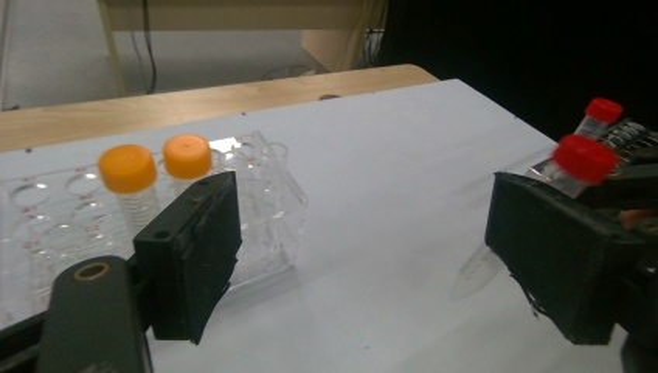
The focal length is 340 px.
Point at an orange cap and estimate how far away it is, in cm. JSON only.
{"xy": [126, 165], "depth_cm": 13.8}
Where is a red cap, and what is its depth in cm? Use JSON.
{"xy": [585, 159], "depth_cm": 13.0}
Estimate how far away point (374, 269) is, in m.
0.271
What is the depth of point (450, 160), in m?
0.403
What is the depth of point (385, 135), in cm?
41.7
